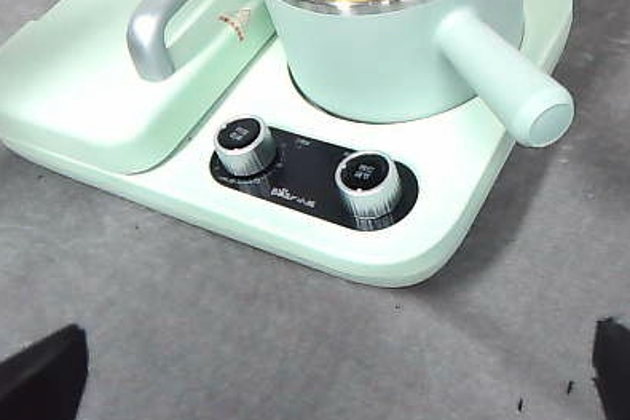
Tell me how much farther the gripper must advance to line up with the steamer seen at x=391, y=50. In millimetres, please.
274 millimetres
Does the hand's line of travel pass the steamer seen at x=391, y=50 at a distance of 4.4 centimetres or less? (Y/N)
Y
